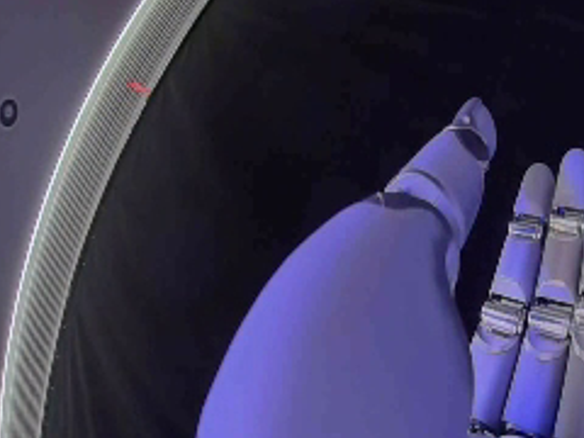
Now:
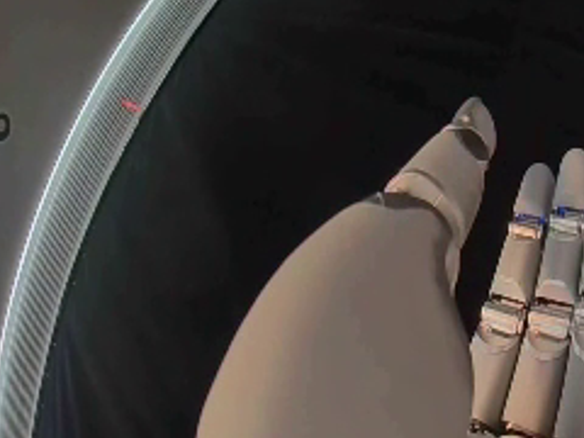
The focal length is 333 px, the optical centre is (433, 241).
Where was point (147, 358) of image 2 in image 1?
[157, 336]
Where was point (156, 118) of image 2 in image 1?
[163, 99]
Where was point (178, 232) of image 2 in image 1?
[187, 210]
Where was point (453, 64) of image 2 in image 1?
[461, 38]
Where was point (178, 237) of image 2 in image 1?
[187, 215]
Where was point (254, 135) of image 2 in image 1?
[262, 111]
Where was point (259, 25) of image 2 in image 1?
[264, 3]
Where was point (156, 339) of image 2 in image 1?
[167, 316]
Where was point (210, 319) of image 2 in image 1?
[220, 295]
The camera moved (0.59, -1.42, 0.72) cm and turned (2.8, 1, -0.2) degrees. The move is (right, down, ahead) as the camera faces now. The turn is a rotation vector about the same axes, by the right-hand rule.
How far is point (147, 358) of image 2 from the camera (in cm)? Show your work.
In image 1: (157, 336)
Lens distortion: too large to triangulate
Depth by eye ≈ 71.0 cm
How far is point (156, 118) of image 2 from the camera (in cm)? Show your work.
In image 1: (163, 99)
Lens distortion: too large to triangulate
Depth by eye ≈ 99.4 cm
